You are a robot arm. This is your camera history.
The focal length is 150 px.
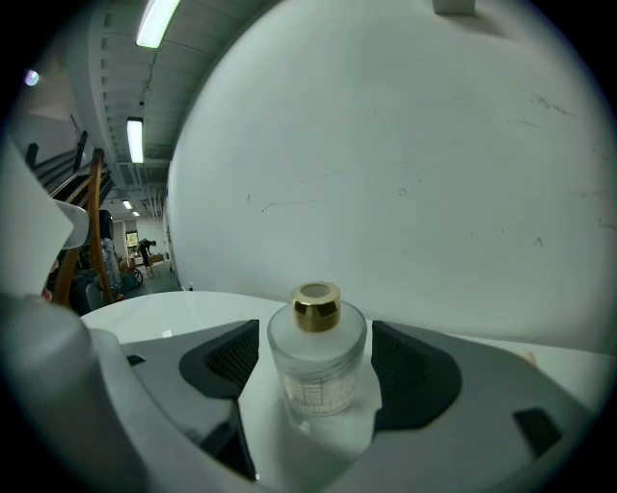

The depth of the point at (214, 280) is 23.0 in.
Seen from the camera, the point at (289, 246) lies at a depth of 10.4 in.
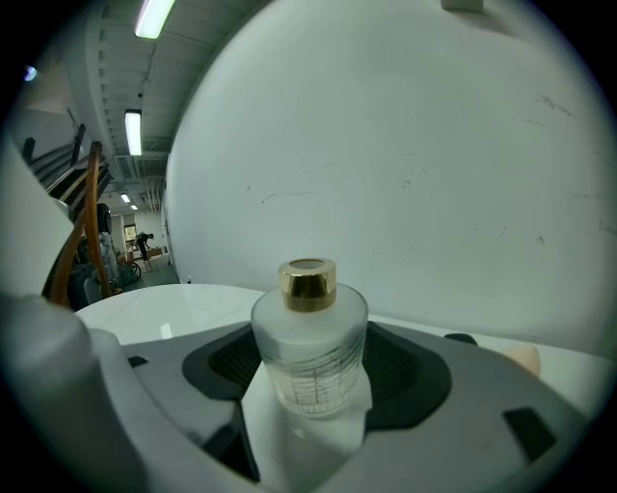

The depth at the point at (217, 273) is 21.3 in.
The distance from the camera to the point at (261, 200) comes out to 11.4 in.
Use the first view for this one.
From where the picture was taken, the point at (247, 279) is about 15.1 in away.
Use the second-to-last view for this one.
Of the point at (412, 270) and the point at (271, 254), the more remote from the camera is the point at (271, 254).
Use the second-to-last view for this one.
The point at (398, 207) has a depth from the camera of 6.1 in.
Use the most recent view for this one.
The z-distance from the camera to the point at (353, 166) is 6.8 in.
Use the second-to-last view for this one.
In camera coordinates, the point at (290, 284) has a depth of 11.0 in.
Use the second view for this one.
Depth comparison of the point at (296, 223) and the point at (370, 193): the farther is the point at (296, 223).
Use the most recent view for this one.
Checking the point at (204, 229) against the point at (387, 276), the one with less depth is the point at (387, 276).
